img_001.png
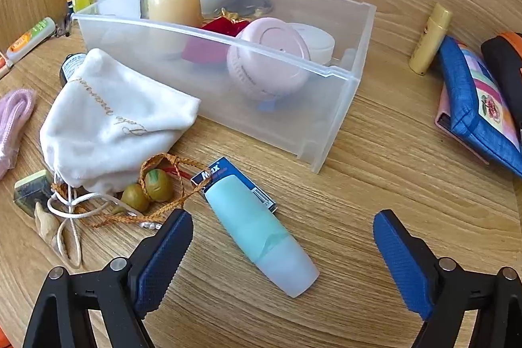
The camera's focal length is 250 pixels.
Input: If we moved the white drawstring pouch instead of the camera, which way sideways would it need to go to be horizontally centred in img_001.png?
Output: right
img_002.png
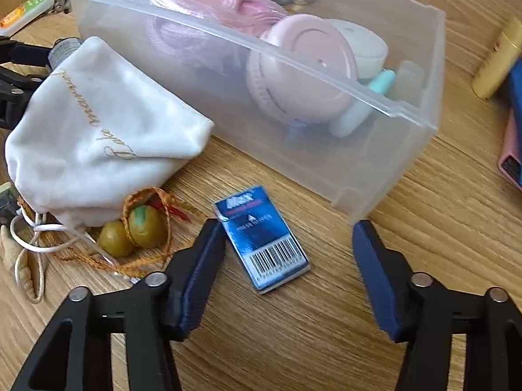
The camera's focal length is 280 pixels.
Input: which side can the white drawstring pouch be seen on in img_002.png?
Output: left
